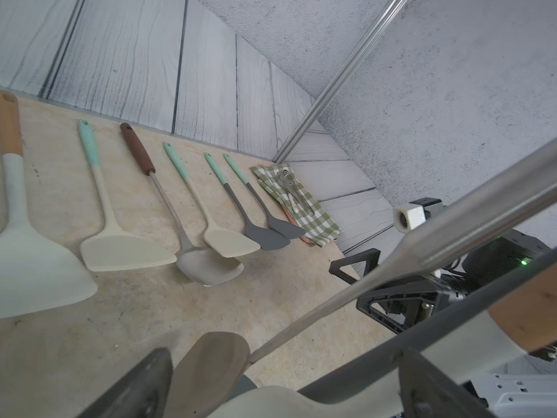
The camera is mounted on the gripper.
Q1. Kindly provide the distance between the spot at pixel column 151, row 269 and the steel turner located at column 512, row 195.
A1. Best guess: 35.9cm.

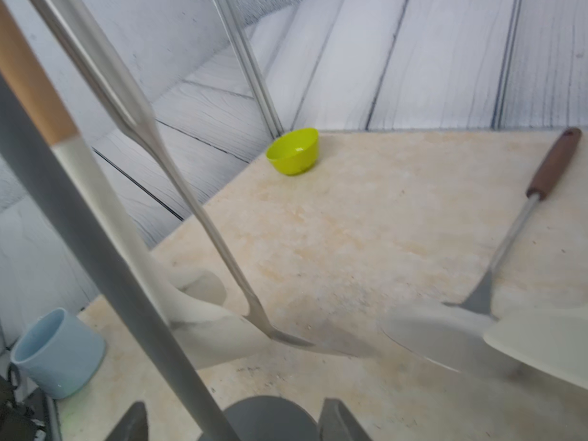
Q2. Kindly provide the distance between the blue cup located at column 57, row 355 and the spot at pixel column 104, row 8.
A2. Best guess: 58.7cm.

